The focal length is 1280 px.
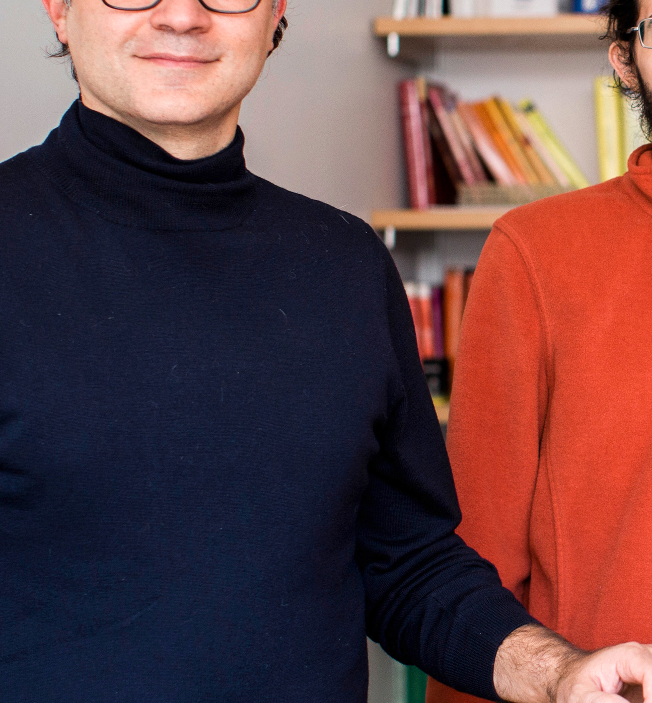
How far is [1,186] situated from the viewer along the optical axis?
4.00 feet

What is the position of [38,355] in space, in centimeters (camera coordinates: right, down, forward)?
(-25, 0, 113)

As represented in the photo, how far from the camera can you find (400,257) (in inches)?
131

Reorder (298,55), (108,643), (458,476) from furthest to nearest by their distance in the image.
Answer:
(298,55) → (458,476) → (108,643)

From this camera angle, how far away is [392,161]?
10.7ft

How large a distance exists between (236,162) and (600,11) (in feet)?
2.58

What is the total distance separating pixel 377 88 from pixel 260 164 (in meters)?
0.90

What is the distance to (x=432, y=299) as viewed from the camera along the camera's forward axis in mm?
3314

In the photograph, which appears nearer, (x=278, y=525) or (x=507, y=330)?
(x=278, y=525)

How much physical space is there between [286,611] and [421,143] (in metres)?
2.27

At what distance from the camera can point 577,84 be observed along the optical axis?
3421 millimetres

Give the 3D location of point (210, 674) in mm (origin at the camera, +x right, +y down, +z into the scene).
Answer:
(-102, 285, 1131)

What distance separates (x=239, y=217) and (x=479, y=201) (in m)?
2.01

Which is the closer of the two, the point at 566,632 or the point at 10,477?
the point at 10,477

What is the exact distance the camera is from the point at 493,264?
1638 mm

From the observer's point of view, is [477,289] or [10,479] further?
[477,289]

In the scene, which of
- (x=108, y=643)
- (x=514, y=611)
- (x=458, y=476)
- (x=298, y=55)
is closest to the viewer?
(x=108, y=643)

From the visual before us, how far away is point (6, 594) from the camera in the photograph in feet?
3.64

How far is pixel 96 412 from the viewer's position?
3.72ft

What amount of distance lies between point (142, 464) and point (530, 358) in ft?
1.98

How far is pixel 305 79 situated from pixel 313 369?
145 cm

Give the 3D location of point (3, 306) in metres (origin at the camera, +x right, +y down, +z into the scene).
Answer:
(-0.28, -0.04, 1.13)

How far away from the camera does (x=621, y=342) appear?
5.08 feet
